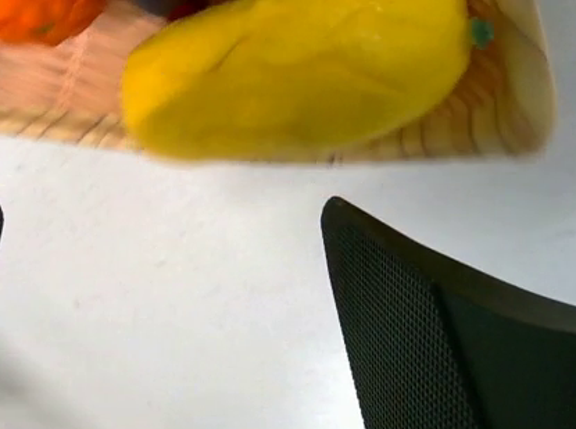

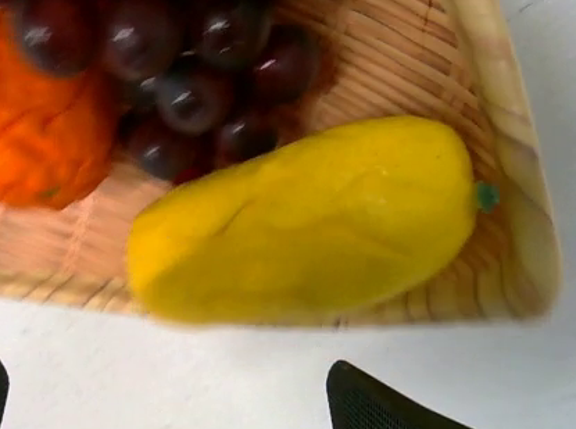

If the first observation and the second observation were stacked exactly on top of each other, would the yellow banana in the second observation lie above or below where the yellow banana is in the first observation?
below

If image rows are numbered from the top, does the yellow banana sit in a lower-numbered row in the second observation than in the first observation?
no

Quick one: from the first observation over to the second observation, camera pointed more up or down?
up

